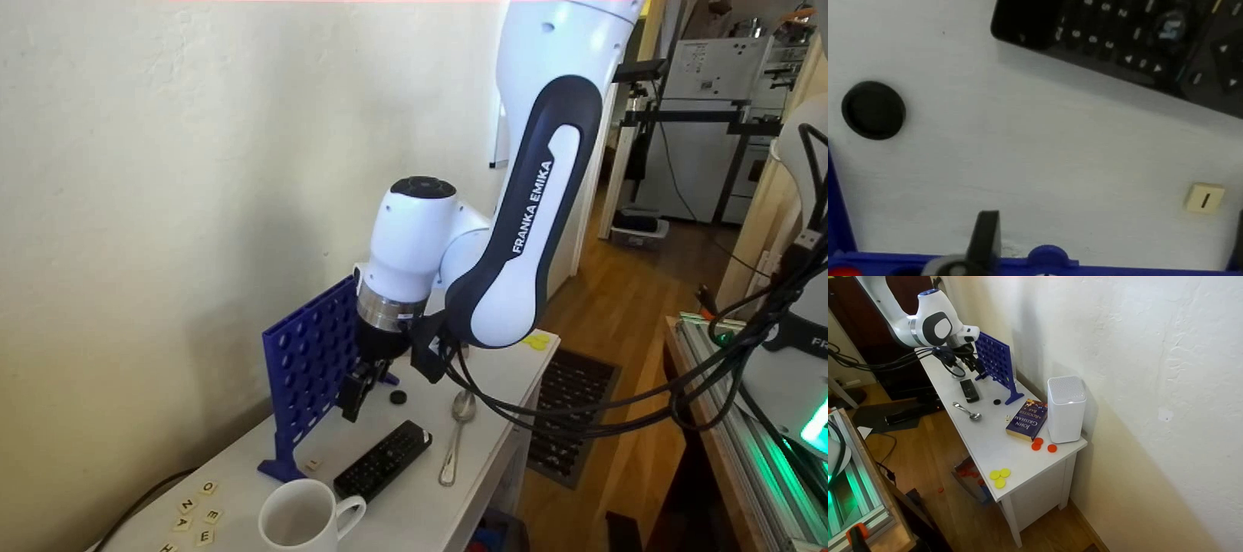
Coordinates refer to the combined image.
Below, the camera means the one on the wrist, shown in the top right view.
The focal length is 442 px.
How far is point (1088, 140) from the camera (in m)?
0.247
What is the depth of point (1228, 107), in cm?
20.6
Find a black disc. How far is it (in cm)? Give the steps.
Location: (874, 110)
Opposite edges: (851, 88), (897, 133)
Apparent span = sqrt((897 - 851)^2 + (133 - 88)^2) = 64 px
Physical span: about 3.2 cm
Distance from the camera = focal length * physical span / apparent span = 442 * 3.2 / 64 = 22.1 cm
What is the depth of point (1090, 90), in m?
0.230
